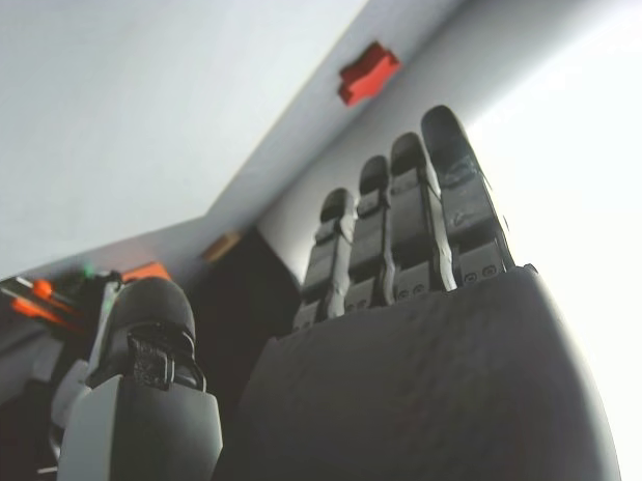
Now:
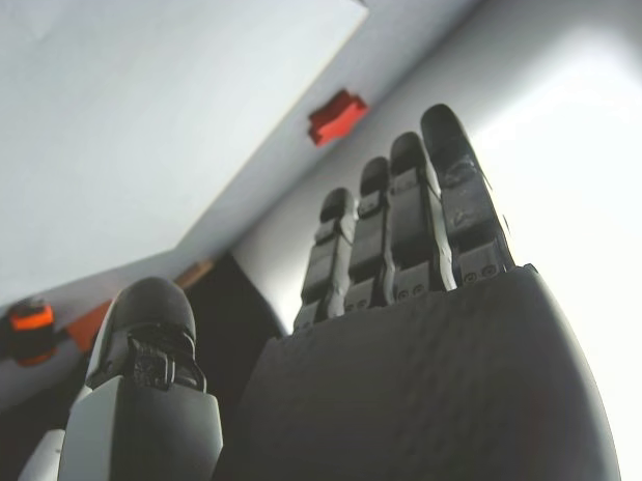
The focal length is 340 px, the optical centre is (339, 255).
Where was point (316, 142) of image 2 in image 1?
[347, 102]
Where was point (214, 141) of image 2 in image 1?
[246, 93]
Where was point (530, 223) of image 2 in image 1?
[571, 187]
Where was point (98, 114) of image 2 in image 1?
[134, 49]
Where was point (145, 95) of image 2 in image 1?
[181, 30]
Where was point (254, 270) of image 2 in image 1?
[280, 243]
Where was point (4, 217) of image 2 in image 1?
[43, 163]
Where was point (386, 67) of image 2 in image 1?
[420, 18]
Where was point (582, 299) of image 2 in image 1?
[624, 267]
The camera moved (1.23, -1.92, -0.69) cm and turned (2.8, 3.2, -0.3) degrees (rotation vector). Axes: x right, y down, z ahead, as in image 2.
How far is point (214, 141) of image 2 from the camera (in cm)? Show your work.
Same point in image 1: (246, 93)
Lens distortion: small
With the camera's turn undone = (246, 93) rotated by (-2.8, -3.2, 0.3) degrees = (228, 110)
Parallax in y = 110 - 141 = -31 px
Pixels from centre = 110 - 255 = -145 px
Depth = (focal length × move down - pixels from centre × move ahead) / parallax = (340 × (-1.92) - (-145) × (-0.69)) / (-31) = (-652.8 - 100.05) / (-31) = -752.85 / (-31) = 24.3 cm
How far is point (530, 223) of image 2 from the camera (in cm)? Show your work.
Same point in image 1: (571, 187)
Lens distortion: small
With the camera's turn undone = (571, 187) rotated by (-2.8, -3.2, 0.3) degrees = (543, 207)
Parallax in y = 207 - 223 = -16 px
Pixels from centre = 207 - 255 = -48 px
Depth = (focal length × move down - pixels from centre × move ahead) / parallax = (340 × (-1.92) - (-48) × (-0.69)) / (-16) = (-652.8 - 33.12) / (-16) = -685.92 / (-16) = 42.9 cm
